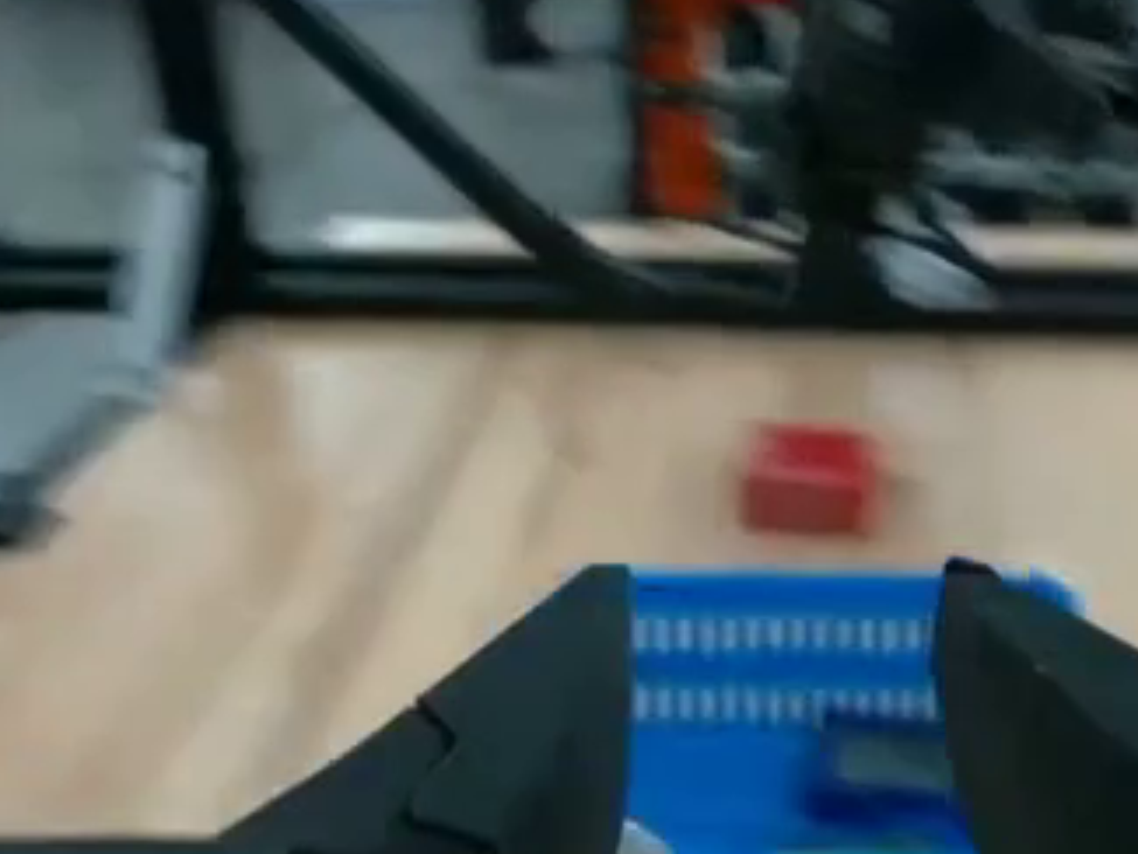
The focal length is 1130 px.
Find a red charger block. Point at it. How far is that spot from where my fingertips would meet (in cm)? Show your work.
Where the fingertips would meet: pixel (779, 608), depth ≈ 10.9 cm
Red charger block: pixel (810, 467), depth ≈ 45.4 cm
Forward = object depth - fingertip depth = 45.4 - 10.9 = 34.5 cm
Right of the fingertips ≈ 4.6 cm
Down from the fingertips ≈ 0.2 cm
Total distance = √(forward² + right² + down²) = √(34.5² + 4.6² + 0.2²) = 34.8 cm
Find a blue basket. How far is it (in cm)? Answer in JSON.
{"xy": [772, 652], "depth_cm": 34.4}
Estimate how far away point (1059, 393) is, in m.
0.560
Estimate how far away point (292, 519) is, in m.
0.474
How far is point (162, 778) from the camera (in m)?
0.346
